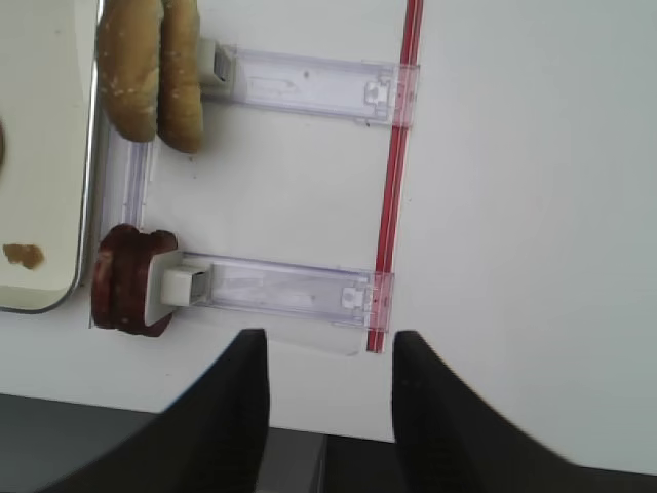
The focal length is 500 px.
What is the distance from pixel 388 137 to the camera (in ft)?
1.052

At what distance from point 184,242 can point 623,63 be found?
0.301 meters

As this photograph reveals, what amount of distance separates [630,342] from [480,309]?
0.321 ft

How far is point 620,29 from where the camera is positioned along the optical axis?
316 mm

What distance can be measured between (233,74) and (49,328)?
202mm

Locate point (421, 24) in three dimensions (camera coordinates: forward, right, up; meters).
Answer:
(0.317, 0.057, 0.130)

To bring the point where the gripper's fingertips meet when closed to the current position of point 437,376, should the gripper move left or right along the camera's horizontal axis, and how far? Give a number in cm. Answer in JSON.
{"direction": "right", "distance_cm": 2.0}

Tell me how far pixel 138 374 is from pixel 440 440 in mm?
296

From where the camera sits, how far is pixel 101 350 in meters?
0.328

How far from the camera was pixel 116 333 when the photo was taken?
1.074 feet

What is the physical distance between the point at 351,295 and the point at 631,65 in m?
0.228

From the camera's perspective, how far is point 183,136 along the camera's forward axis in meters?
0.265

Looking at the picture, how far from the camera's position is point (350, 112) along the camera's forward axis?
32.0 centimetres

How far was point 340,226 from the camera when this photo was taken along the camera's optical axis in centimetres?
32.3

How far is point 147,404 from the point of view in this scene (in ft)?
1.080

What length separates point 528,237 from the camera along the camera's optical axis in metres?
0.323

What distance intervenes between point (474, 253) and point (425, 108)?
98 millimetres

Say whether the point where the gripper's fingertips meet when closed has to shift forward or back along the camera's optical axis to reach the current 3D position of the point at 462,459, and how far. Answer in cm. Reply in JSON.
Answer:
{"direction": "back", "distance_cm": 5.1}

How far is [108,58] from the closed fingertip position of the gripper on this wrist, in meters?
0.185

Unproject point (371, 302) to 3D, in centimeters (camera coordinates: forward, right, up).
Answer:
(32.4, 2.6, -4.6)

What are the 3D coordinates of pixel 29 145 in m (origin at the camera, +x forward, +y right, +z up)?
(0.320, -0.191, 0.054)

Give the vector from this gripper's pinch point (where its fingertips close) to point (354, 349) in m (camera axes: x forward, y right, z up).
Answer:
(0.207, 0.015, -0.044)
